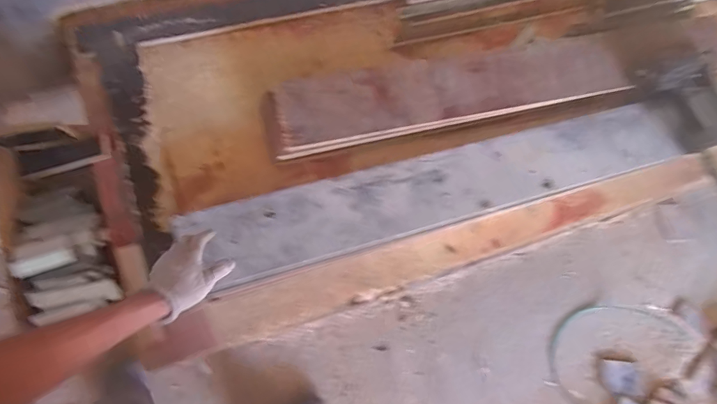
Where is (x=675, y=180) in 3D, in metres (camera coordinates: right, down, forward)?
(0.762, -0.051, 1.001)

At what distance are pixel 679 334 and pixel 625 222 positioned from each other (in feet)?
1.489

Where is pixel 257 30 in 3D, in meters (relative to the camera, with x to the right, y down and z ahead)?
(-0.240, -0.407, 0.989)

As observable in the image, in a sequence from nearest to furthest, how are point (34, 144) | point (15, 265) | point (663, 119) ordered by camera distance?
point (15, 265) < point (34, 144) < point (663, 119)

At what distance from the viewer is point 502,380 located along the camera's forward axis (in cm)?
148.0

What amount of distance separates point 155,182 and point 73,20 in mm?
440

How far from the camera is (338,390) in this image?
55.12 inches

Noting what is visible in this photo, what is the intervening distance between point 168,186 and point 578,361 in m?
1.496

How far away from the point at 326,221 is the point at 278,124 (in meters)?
0.228

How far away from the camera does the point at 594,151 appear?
95.1cm

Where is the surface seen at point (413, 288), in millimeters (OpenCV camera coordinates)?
(191, 303, 1461)

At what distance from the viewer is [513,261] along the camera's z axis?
160.1 cm

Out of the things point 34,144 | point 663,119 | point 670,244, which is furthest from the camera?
point 670,244

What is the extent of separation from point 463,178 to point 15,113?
125.8cm

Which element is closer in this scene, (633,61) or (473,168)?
(473,168)

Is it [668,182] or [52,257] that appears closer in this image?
[52,257]

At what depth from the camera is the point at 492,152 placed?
916mm

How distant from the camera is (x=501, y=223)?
0.950m

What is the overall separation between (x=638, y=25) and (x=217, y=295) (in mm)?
1219

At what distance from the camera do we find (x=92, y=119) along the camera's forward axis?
870 millimetres

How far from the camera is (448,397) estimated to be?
4.745ft

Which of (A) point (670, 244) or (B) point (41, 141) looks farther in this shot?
(A) point (670, 244)

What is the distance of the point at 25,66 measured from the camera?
1034 mm
